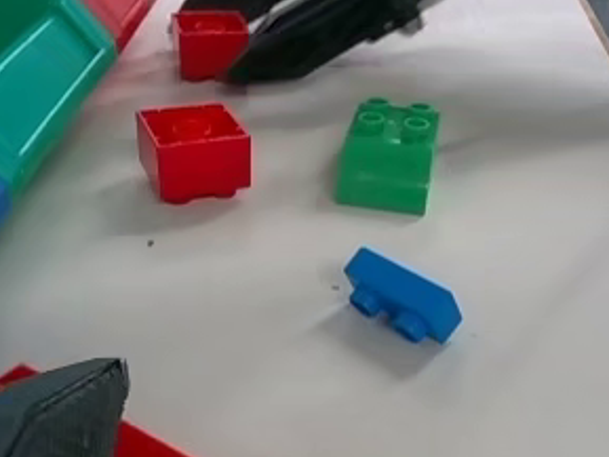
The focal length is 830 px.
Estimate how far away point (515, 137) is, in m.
0.331
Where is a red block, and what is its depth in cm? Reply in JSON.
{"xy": [192, 146], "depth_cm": 26.8}
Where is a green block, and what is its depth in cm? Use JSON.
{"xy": [388, 142], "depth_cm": 27.9}
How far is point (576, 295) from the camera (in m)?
0.245
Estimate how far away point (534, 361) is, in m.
0.219
